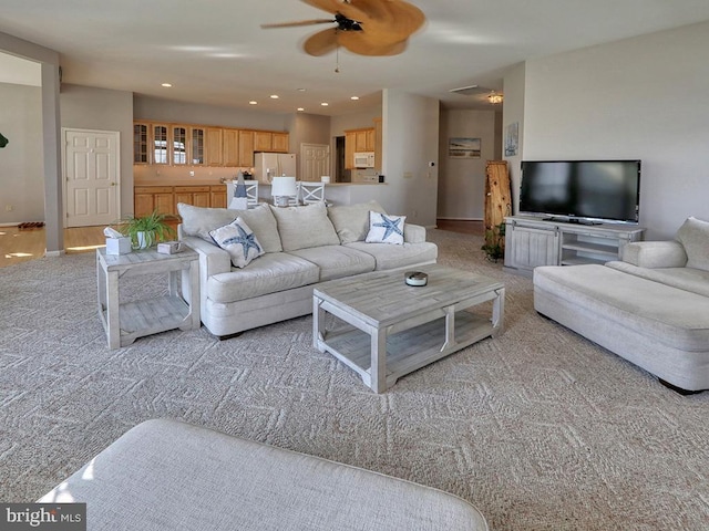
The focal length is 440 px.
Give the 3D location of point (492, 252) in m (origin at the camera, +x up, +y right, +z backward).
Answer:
(0.18, 1.90, -6.03)

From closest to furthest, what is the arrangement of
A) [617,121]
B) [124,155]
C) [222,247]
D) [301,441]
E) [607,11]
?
[301,441], [222,247], [607,11], [617,121], [124,155]

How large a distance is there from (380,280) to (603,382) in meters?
1.53

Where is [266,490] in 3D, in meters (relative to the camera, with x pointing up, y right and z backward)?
(-0.56, -0.22, -1.10)

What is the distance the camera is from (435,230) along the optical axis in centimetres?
889

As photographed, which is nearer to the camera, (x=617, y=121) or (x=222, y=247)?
(x=222, y=247)

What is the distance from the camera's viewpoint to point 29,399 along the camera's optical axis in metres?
2.28

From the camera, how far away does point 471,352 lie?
9.84 feet

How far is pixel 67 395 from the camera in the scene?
2.34 meters

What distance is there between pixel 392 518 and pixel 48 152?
6670 mm

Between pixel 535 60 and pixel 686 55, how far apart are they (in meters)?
1.71

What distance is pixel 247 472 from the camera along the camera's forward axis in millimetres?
1156

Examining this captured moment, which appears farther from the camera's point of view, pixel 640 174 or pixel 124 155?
pixel 124 155

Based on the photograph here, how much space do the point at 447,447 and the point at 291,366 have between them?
114 centimetres

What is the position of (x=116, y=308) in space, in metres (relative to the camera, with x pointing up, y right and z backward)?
(-0.28, -1.57, -2.90)

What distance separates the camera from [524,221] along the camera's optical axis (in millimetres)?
5215

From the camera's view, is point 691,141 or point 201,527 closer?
point 201,527

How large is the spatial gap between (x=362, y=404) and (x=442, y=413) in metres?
0.42

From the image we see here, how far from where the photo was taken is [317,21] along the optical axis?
174 inches

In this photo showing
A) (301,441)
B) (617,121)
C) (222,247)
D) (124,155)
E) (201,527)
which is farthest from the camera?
(124,155)

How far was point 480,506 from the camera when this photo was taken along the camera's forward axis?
1618 millimetres

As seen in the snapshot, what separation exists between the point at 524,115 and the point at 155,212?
485 centimetres

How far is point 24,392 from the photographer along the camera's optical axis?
236cm
